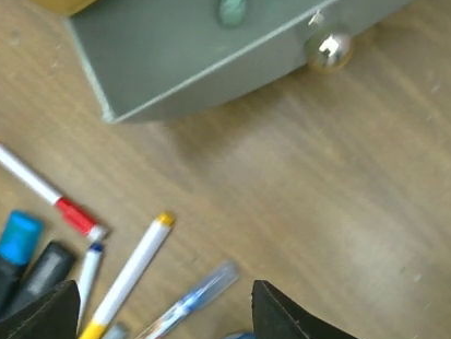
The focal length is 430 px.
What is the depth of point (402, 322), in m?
0.267
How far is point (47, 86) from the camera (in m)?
0.313
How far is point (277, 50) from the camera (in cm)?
20.3
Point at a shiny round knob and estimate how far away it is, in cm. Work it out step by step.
Pixel: (329, 46)
Edge pixels: (306, 54), (353, 45)
Size in the image = sqrt((353 - 306)**2 + (54 - 45)**2) = 48 px
Real size ~ 2.3 cm
Depth = focal length * real size / size in the image = 430 * 2.3 / 48 = 20.6 cm
